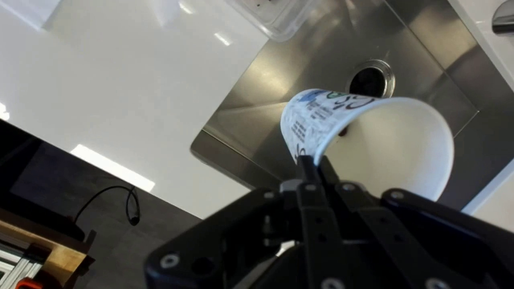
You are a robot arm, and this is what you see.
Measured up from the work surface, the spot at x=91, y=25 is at 0.0 inches.
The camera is 16.0 inches above the work surface.
